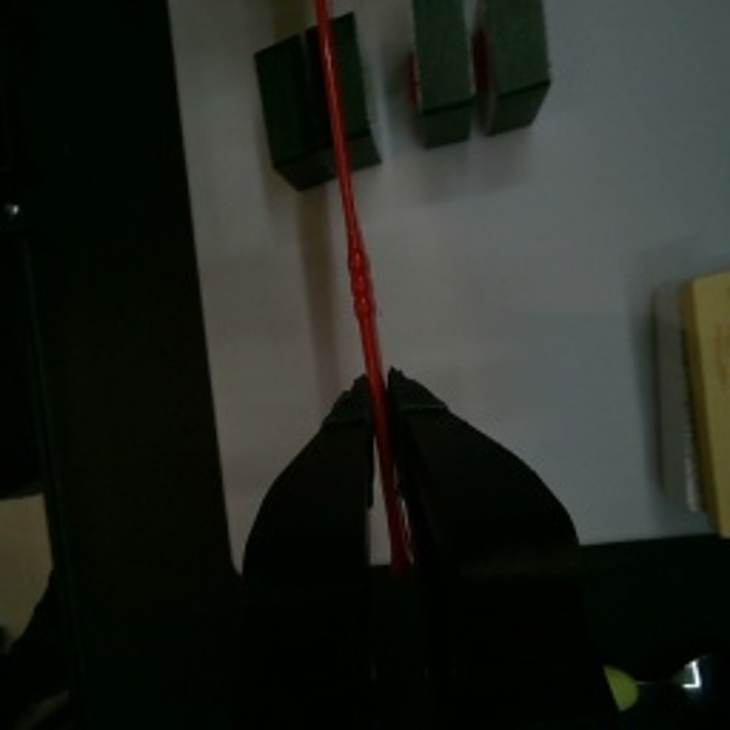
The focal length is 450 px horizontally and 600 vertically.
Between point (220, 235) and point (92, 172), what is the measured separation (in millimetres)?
76

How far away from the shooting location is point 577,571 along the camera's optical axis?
0.071m

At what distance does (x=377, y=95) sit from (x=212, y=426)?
0.467 feet

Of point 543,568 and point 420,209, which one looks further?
point 420,209

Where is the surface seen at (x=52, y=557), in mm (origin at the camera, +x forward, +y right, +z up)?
(244, -172, -79)

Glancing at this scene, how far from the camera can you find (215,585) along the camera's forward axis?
0.744ft

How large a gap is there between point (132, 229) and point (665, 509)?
268 mm

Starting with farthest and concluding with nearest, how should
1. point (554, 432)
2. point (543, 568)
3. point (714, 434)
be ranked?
point (554, 432)
point (714, 434)
point (543, 568)

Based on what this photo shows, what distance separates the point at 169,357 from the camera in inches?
8.87

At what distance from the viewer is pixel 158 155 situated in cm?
22.2

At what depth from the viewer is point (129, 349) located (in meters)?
0.229

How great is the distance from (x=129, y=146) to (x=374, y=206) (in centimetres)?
12.9

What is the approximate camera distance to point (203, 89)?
21.7 centimetres

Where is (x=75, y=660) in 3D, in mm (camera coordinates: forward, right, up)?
(245, -160, -122)

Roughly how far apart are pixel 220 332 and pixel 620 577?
0.202 meters

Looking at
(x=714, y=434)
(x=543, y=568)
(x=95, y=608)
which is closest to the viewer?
(x=543, y=568)

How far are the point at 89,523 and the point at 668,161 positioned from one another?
0.306m

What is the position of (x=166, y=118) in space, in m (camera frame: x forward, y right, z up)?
(0.221, -0.098, 0.092)

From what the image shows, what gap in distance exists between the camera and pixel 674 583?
0.625 feet

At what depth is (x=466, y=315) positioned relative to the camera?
19.9 centimetres

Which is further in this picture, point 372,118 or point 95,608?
point 95,608

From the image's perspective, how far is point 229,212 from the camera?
0.710 feet
